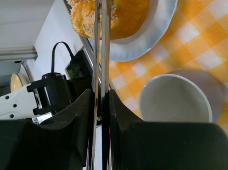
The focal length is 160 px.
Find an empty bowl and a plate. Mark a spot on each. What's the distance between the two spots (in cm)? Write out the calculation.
Empty bowl: at (176, 100), depth ≈ 23.1 cm
Plate: at (164, 12), depth ≈ 23.0 cm
Gap across the image ≈ 13.0 cm
Depth gap = 23.1 − 23.0 = 0.1 cm
Total distance = √(gap across the image² + depth gap²) = √(13.0² + 0.1²) = 13.0 cm
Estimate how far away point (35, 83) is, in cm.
30.9
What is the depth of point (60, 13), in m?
0.48
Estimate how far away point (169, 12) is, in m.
0.22
